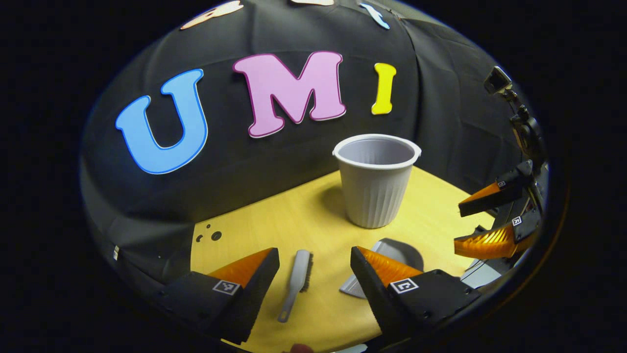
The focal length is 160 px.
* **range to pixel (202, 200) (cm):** 45.6
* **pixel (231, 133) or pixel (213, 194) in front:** pixel (231, 133)
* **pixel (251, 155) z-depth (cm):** 46.0
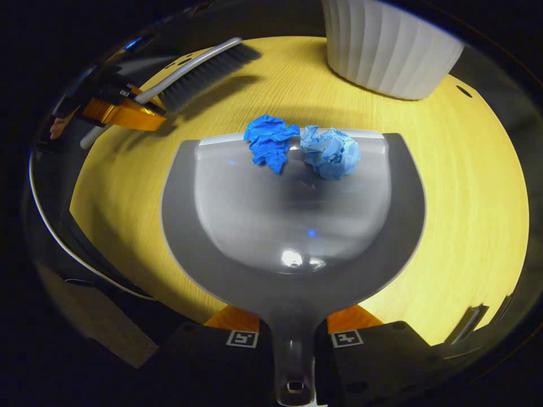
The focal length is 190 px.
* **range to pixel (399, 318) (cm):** 11.9
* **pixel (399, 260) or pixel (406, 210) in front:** pixel (399, 260)
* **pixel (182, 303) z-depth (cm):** 17.0
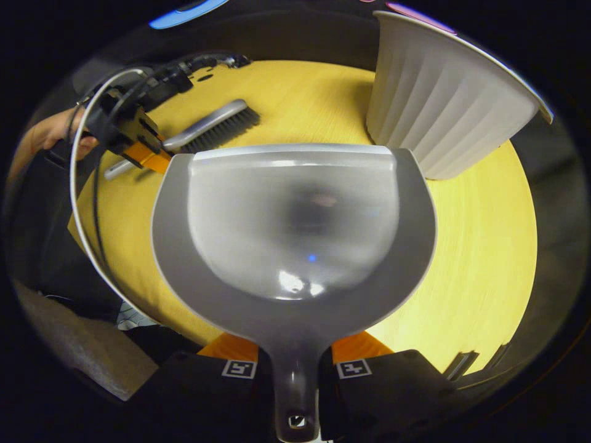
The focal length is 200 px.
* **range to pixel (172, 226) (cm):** 13.1
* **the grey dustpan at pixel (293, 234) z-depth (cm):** 14.9
